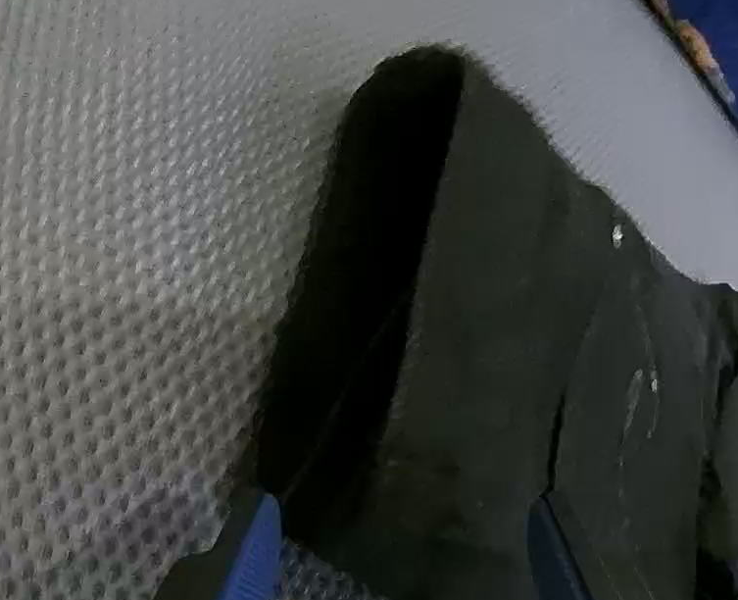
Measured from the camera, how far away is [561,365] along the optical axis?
184mm

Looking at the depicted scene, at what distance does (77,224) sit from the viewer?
0.14m

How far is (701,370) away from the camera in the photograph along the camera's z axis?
281 mm

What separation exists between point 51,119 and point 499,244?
0.421ft

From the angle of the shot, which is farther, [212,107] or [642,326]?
[642,326]

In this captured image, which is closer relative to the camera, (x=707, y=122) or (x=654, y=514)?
(x=654, y=514)

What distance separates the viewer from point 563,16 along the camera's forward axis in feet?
1.13

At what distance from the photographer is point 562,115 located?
301mm

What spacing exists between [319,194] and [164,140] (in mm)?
53

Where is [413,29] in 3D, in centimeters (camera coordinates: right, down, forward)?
(1.8, -11.9, 24.7)

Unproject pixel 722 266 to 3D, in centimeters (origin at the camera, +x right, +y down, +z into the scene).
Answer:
(26.0, -2.9, 39.2)

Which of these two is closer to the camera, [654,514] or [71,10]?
[71,10]

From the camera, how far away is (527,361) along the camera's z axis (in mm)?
169

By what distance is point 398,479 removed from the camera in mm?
132

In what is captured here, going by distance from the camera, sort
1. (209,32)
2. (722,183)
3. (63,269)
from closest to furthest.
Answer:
(63,269) → (209,32) → (722,183)

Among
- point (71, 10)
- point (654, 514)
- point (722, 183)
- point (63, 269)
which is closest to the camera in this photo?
point (63, 269)

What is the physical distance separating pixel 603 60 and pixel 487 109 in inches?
10.02

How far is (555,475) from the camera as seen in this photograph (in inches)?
6.98

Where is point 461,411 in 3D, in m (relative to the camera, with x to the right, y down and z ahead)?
(0.023, 0.027, 0.146)

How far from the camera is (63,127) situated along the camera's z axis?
0.482 ft

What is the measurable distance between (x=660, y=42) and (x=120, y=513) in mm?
532

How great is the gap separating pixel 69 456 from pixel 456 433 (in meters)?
0.09

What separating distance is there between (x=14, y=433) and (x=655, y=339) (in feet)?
0.79
